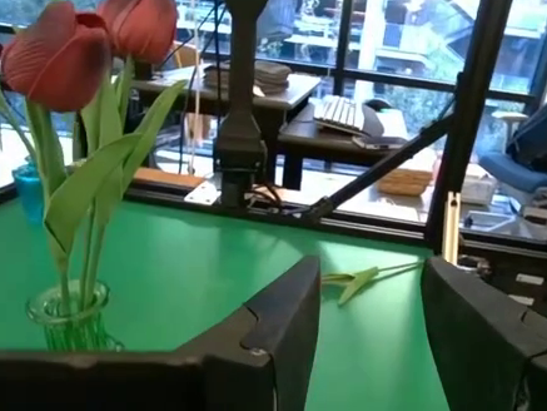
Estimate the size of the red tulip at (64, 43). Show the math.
True size ≈ 4.2 cm
Edge pixels: (35, 100), (81, 12)
Size in pixels = √((81 - 35)² + (100 - 12)²) = 99 px
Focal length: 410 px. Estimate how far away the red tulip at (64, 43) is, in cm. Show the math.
Depth = focal length × true size / size in pixels = 410 × 4.2 / 99 = 17.4 cm
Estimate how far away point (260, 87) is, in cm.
110.9
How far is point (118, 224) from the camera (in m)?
0.649
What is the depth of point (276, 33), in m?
3.280
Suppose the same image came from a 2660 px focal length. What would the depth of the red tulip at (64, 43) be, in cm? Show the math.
Depth = focal length × true size / size in pixels = 2660 × 4.2 / 99 = 112.8 cm
